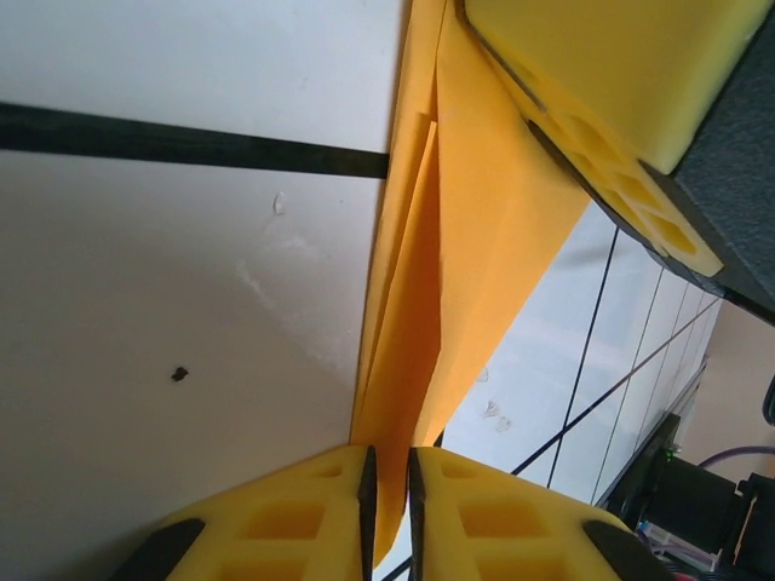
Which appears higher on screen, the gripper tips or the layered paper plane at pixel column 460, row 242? the layered paper plane at pixel column 460, row 242
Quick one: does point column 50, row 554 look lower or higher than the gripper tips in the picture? lower
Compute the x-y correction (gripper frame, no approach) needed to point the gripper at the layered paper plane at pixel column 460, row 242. right: 13 mm; up: 39 mm
